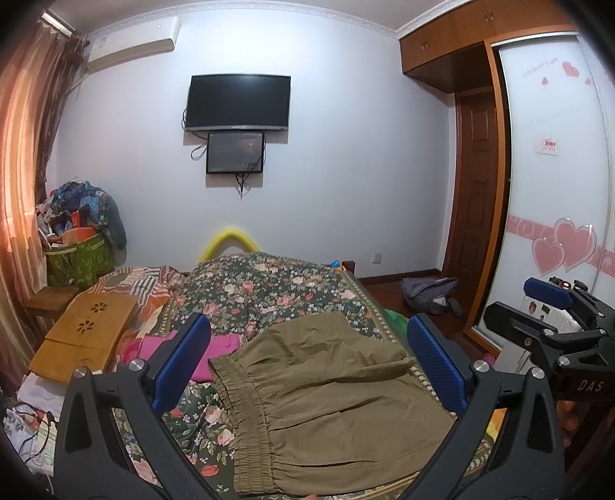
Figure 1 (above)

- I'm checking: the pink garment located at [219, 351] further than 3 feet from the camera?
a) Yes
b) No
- b
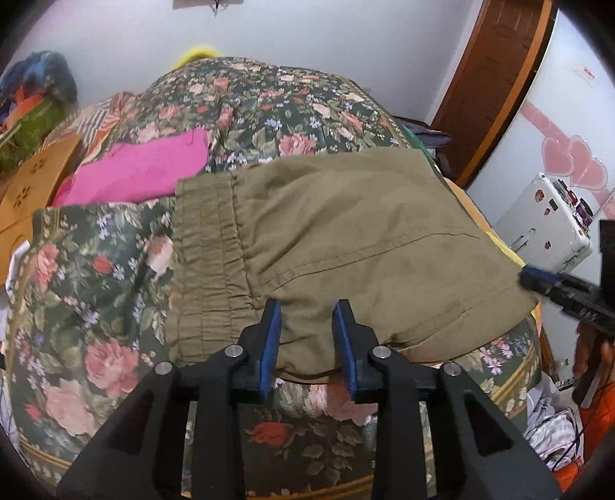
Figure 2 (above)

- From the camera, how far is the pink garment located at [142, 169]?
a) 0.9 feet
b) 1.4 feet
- a
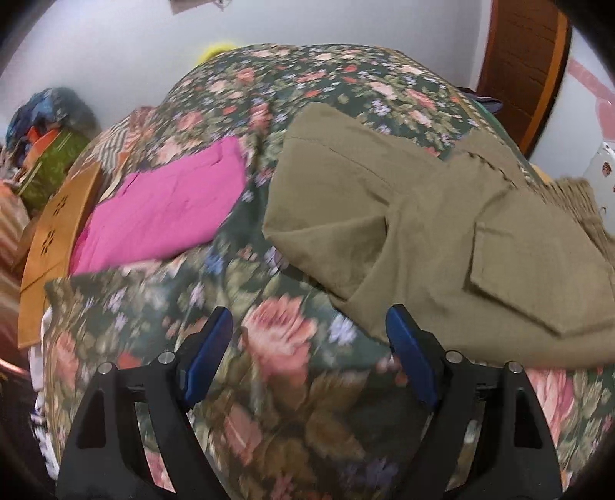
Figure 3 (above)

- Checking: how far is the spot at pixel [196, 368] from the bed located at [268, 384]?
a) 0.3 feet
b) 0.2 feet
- b
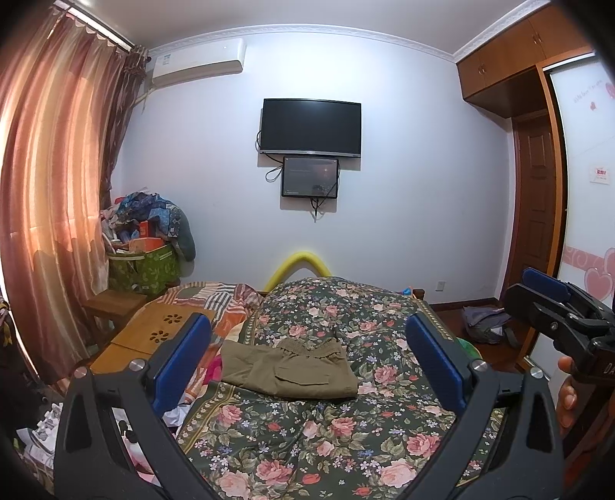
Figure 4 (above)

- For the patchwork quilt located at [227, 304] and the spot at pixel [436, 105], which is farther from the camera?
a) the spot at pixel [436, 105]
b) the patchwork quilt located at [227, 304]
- a
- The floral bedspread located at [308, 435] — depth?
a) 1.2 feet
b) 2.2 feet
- a
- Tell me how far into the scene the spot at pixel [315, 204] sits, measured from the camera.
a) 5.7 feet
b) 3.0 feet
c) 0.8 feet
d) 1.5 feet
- a
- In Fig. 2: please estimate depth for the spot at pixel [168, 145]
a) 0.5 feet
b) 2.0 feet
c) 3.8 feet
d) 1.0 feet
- d
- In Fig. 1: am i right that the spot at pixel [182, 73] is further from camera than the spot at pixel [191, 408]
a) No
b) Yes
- b
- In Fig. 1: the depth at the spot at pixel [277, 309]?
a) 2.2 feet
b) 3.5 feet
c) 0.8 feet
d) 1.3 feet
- a
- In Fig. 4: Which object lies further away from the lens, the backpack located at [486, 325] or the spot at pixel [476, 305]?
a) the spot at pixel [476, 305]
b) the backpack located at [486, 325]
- a
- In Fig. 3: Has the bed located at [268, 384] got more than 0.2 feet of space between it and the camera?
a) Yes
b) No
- a
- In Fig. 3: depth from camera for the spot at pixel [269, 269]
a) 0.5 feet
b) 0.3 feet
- a
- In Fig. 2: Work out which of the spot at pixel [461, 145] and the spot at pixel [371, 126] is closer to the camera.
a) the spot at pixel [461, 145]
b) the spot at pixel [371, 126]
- b
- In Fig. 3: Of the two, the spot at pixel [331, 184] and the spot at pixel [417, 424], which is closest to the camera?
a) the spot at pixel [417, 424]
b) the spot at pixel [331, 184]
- a
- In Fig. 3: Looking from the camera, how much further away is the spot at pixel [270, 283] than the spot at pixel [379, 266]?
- 0.1 feet
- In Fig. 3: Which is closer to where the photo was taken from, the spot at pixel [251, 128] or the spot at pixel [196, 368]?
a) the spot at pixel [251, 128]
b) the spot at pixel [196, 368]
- b
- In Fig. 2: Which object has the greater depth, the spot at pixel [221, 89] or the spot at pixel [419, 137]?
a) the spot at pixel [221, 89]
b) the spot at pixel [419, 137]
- b
